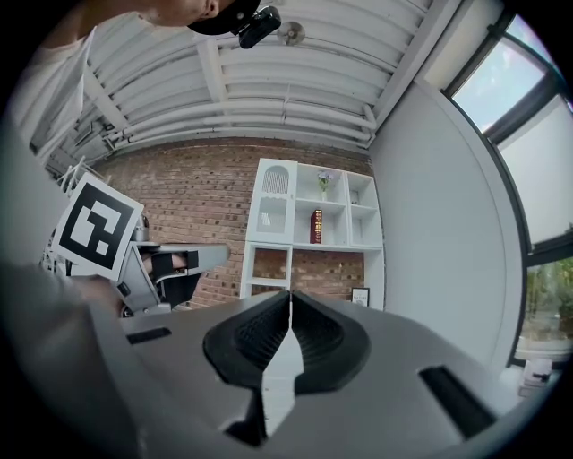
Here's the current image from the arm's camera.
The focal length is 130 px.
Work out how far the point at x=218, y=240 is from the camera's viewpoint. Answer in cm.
around 112.0 cm
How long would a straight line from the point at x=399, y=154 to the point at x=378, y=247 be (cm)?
around 96.0 cm
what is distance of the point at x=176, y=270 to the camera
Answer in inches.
around 4.1 in
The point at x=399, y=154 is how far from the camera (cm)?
around 100.2 cm
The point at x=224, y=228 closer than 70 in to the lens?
yep
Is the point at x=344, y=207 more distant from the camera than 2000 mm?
nope
